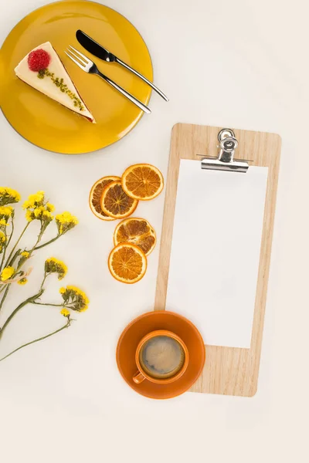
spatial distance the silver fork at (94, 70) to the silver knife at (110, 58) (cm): 2.7
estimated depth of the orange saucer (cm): 81.3
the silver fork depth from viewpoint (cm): 77.7
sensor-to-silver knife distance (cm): 77.5
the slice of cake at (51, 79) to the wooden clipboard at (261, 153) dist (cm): 30.8
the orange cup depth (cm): 78.4
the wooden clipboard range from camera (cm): 81.2
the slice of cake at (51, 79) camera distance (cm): 77.7
